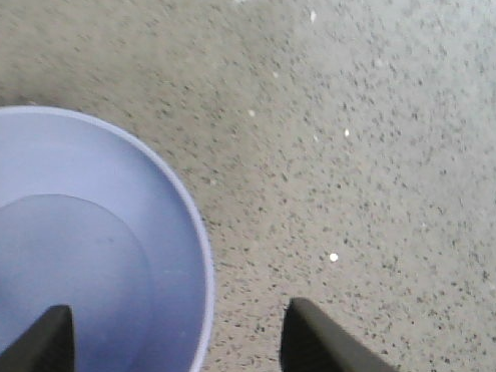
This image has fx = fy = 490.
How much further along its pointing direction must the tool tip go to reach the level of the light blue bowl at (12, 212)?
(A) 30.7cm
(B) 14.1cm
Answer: (B)
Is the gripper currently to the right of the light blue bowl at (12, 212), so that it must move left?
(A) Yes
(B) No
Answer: (A)
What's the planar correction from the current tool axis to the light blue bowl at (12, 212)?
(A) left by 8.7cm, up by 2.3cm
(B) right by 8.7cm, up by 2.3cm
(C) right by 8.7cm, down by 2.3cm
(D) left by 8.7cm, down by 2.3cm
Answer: (D)
